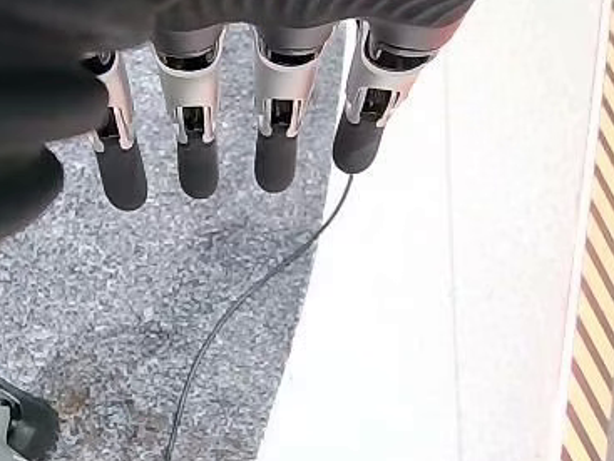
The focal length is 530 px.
Between point (583, 294) and point (4, 421), the nearer to the camera turns out to be point (4, 421).
Out of point (54, 25) and point (338, 324), closest to the camera is point (54, 25).
The depth of point (214, 329) is 58.4 centimeters.
Point (487, 379) is at a depth of 73.4 centimeters.
The depth of point (230, 256) is 61.7 centimeters.
distance from point (583, 294) to point (214, 329) is roughly 57.3 centimeters
The Euclidean distance from point (230, 256) to point (4, 421) measures 30.1 centimeters.
